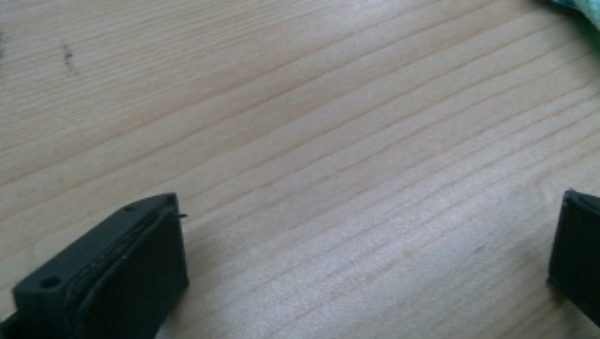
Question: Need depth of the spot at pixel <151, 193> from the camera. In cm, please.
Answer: Maybe 11.0 centimetres.

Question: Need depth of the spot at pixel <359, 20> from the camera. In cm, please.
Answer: Maybe 13.8 centimetres.

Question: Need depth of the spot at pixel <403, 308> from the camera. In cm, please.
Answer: Maybe 8.9 centimetres.

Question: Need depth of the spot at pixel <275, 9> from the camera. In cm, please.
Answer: Maybe 14.3 centimetres.

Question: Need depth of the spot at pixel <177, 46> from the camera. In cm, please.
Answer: Maybe 13.8 centimetres.

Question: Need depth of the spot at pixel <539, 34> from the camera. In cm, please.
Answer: Maybe 12.9 centimetres.

